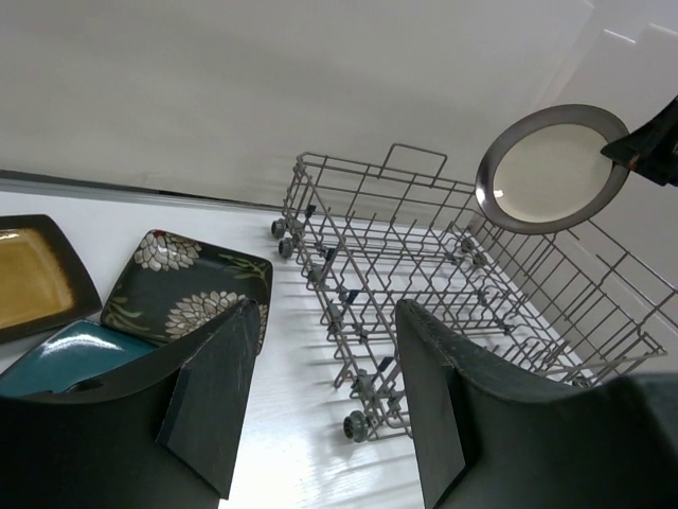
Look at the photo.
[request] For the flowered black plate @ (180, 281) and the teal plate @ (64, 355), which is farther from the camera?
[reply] the flowered black plate
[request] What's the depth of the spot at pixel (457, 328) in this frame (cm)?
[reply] about 71.5 cm
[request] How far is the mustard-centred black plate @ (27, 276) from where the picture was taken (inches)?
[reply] about 19.1 in
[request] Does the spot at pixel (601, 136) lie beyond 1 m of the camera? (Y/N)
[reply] N
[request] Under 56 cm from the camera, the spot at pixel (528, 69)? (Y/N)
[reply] N
